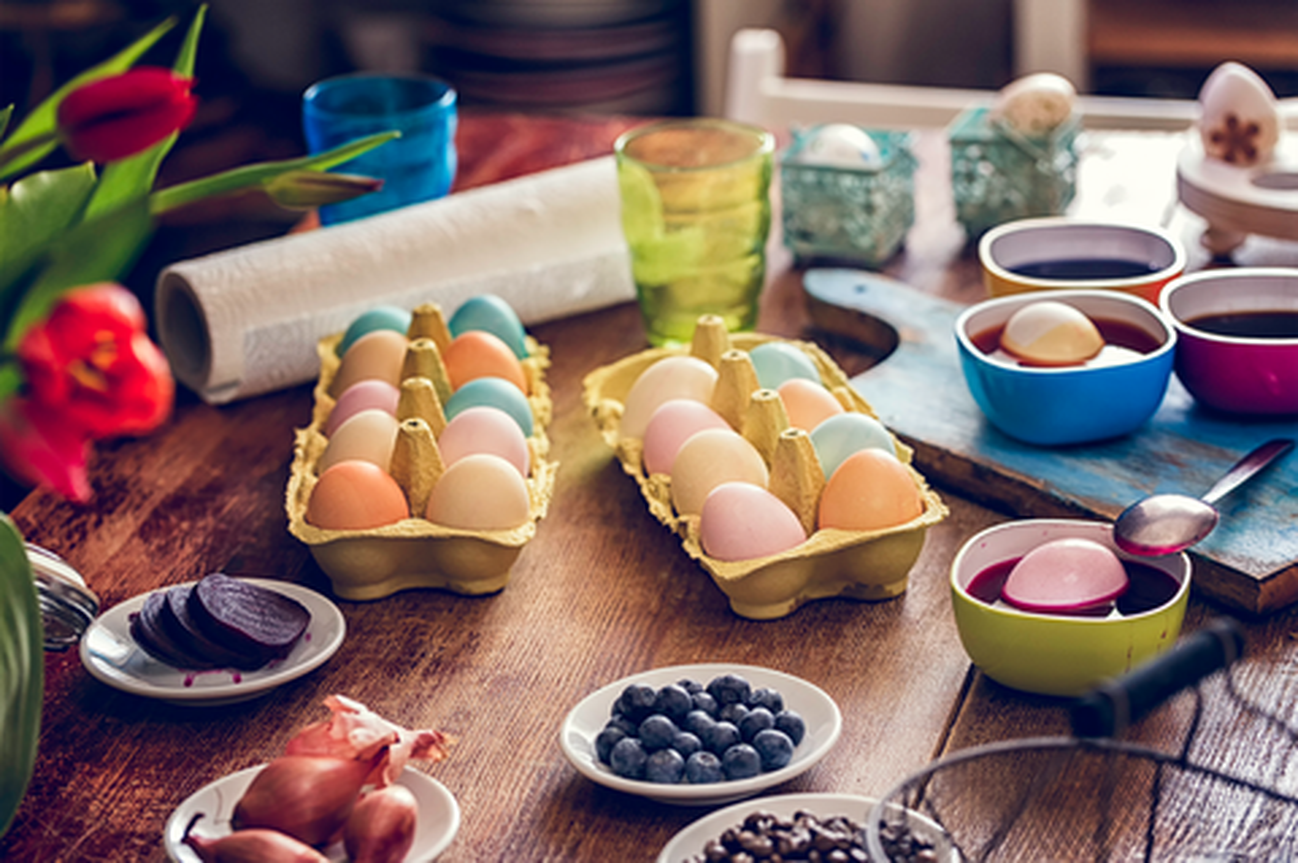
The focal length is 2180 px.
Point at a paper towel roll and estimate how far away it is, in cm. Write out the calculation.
Pixel: (393, 266)
Edge pixels: (160, 336), (620, 223)
Size in the image = sqrt((620 - 160)^2 + (336 - 223)^2) = 474 px
True size ≈ 26.7 cm
Distance = focal length * true size / size in the image = 2180 * 26.7 / 474 = 122.8 cm
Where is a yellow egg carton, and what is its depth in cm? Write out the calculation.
Pixel: (788, 482)
Edge pixels: (634, 355), (893, 596)
Size in the image = sqrt((893 - 634)^2 + (596 - 355)^2) = 354 px
True size ≈ 15.4 cm
Distance = focal length * true size / size in the image = 2180 * 15.4 / 354 = 94.8 cm
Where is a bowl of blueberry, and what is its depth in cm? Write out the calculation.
Pixel: (701, 731)
Edge pixels: (561, 742), (842, 723)
Size in the image = sqrt((842 - 561)^2 + (742 - 723)^2) = 282 px
True size ≈ 10.8 cm
Distance = focal length * true size / size in the image = 2180 * 10.8 / 282 = 83.5 cm
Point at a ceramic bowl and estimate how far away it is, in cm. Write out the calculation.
Pixel: (1053, 634)
Edge pixels: (953, 601), (1180, 631)
Size in the image = sqrt((1180 - 953)^2 + (631 - 601)^2) = 229 px
True size ≈ 9.0 cm
Distance = focal length * true size / size in the image = 2180 * 9.0 / 229 = 85.7 cm
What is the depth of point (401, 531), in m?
0.954
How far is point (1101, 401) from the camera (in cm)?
102.7
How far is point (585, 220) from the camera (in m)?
1.288
